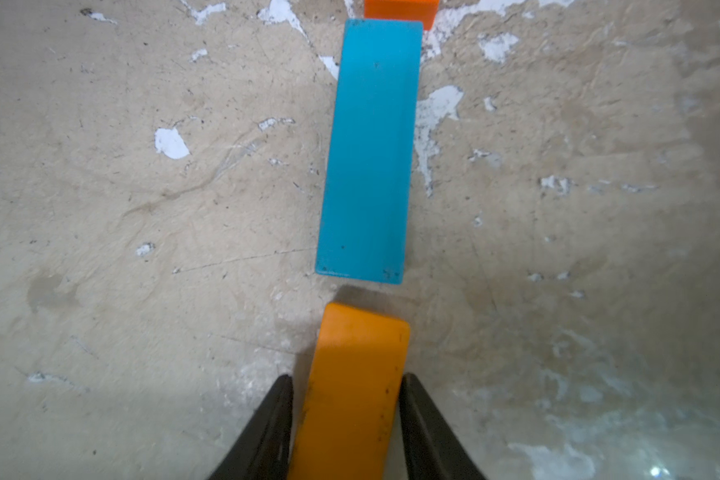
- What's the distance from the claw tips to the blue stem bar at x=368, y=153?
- The straight-line distance between the gripper tips and the blue stem bar at x=368, y=153 is 7.7 cm.
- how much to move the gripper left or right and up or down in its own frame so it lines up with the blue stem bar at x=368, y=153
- In the tool frame, pointing the fingers straight at the blue stem bar at x=368, y=153 calls for a shift of 0.8 cm right and 6.8 cm up.
